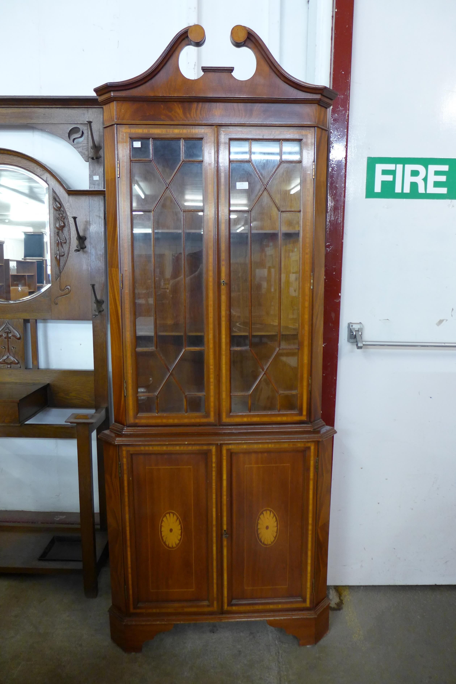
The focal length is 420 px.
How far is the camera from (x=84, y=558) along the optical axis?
2.02 meters

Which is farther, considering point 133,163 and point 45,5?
point 45,5

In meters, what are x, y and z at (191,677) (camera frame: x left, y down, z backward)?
(0.15, 1.35, -1.70)

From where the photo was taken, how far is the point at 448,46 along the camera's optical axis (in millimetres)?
1887

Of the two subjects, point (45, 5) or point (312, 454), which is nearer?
point (312, 454)

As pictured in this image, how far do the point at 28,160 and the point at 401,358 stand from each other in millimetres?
2086

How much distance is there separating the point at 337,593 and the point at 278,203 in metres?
1.93

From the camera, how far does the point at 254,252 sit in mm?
1665

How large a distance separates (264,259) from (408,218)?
810 millimetres

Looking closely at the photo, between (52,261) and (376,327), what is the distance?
5.45 ft

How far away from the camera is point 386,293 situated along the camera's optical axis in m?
2.02

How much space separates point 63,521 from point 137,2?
2791 mm

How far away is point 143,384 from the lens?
170 cm

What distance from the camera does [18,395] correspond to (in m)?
2.19

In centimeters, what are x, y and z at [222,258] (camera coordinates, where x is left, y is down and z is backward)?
(2, -32, -164)

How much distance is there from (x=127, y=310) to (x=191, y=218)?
439 millimetres

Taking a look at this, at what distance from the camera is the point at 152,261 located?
1653 millimetres

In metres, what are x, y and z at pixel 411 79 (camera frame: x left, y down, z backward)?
(-0.83, -1.19, -1.90)

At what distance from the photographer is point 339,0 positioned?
71.9 inches

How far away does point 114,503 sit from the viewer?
1.74 metres

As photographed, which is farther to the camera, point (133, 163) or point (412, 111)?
point (412, 111)
